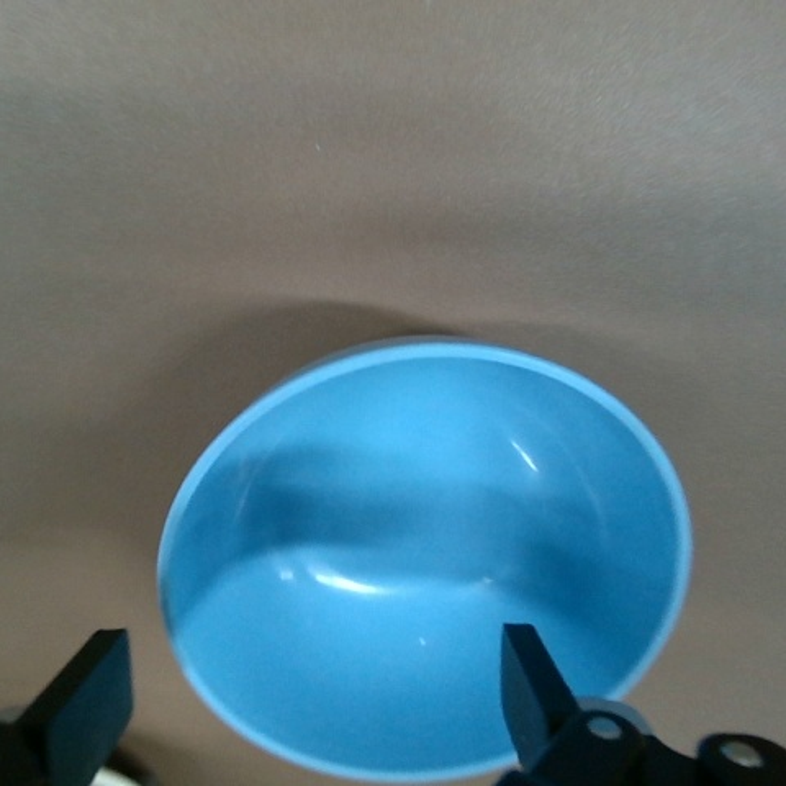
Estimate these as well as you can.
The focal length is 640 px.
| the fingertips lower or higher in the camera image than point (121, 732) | higher |
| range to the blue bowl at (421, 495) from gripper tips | 2.3 inches |
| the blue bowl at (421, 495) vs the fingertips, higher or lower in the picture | higher |
